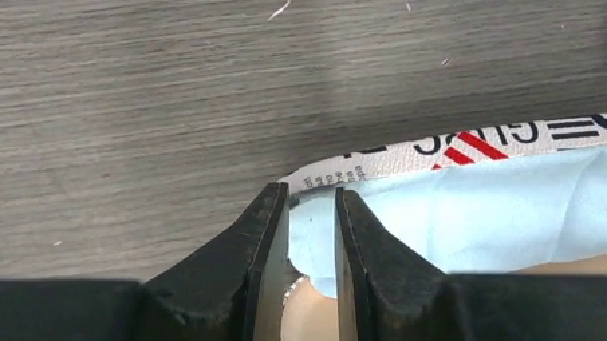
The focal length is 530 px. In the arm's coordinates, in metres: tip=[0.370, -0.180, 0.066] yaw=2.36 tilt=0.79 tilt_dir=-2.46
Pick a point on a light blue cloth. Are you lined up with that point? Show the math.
Light blue cloth: pixel (513, 214)
Where the gripper would land, going straight down: (306, 192)
Offset right in the picture ≈ 0.073 m
Offset up in the picture ≈ -0.012 m
Picture right, in the arm's axes = (cos(yaw), sin(yaw)) = (cos(2.36), sin(2.36)) = (-0.710, 0.704)
Picture up, in the arm's axes = (-sin(yaw), cos(yaw)) = (-0.704, -0.710)
Move = offset right × picture right + offset up × picture up = 0.073 × (-0.710, 0.704) + (-0.012) × (-0.704, -0.710) = (-0.043, 0.060) m
Target = tip + move = (0.370, -0.180) + (-0.043, 0.060) = (0.327, -0.120) m
Distance to move = √((-0.043)² + 0.060²) = 0.074 m
Lined up (within 0.02 m)? 0.074 ≥ 0.02, so no
